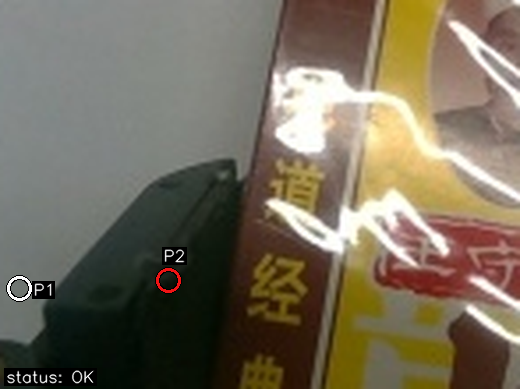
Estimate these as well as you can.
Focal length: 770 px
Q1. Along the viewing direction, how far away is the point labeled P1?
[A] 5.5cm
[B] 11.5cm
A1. B

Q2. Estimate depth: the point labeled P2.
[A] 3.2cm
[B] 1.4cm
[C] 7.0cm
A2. C

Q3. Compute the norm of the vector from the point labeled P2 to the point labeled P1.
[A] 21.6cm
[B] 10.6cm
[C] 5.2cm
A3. C

